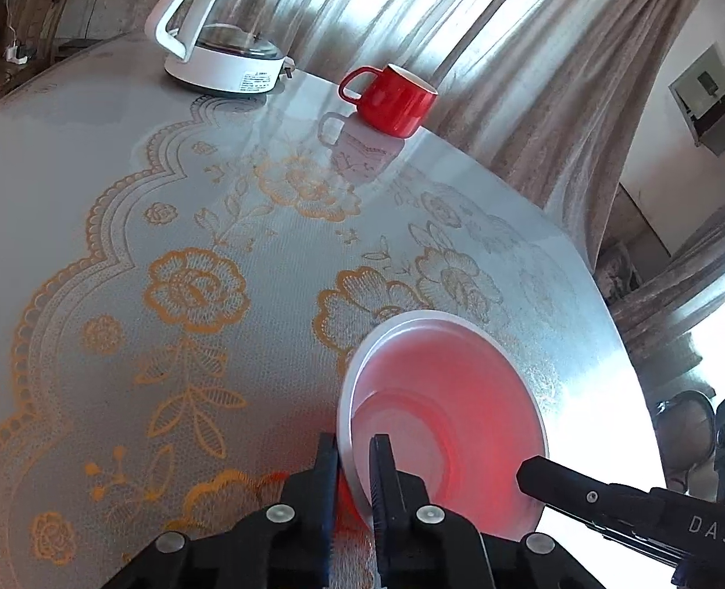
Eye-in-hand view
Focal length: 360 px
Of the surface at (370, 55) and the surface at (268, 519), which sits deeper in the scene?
The surface at (370, 55).

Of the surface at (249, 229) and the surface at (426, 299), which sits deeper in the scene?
The surface at (426, 299).

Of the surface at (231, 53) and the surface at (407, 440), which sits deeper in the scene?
The surface at (231, 53).

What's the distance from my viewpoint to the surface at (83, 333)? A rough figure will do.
0.12 meters.

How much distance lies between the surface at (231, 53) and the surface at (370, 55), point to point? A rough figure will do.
1.28 meters.

